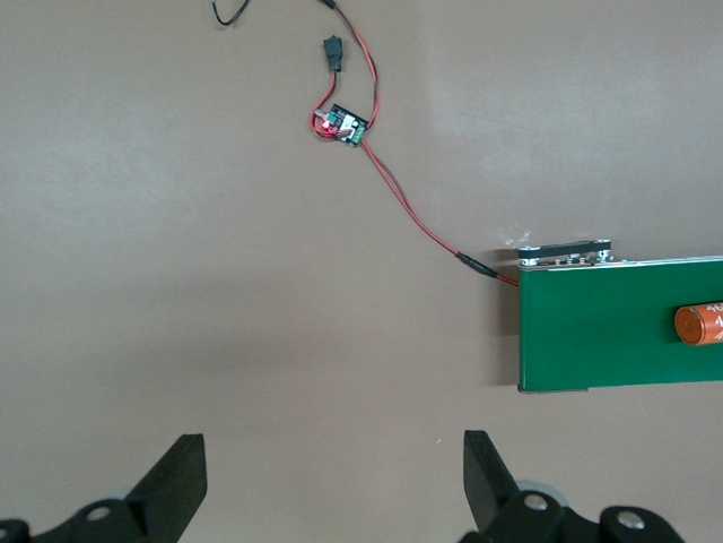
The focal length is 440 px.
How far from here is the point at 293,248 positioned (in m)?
0.579

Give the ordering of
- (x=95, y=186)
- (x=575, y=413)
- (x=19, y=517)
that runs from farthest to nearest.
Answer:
(x=19, y=517) → (x=575, y=413) → (x=95, y=186)

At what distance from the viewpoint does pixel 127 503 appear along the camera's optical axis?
0.111m

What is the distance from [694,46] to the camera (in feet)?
1.727

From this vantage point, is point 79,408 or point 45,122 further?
point 79,408

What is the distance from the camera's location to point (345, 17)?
52.8 centimetres

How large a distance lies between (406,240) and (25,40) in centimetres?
53.5

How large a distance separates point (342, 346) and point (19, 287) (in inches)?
17.77

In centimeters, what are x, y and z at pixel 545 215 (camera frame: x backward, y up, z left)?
(-56.5, 7.9, -23.3)

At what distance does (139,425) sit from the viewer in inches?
24.75

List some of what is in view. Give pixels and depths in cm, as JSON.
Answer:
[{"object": "small circuit board", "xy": [341, 122], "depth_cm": 54.1}]

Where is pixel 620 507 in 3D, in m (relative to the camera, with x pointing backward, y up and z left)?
(-0.100, -0.053, -0.059)

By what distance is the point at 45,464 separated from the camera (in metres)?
0.643

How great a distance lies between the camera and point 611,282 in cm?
50.8

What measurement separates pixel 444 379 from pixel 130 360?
441 mm

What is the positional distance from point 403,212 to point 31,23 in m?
0.515

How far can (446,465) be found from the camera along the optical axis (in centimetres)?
63.0

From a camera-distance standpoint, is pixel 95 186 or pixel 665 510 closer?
pixel 95 186
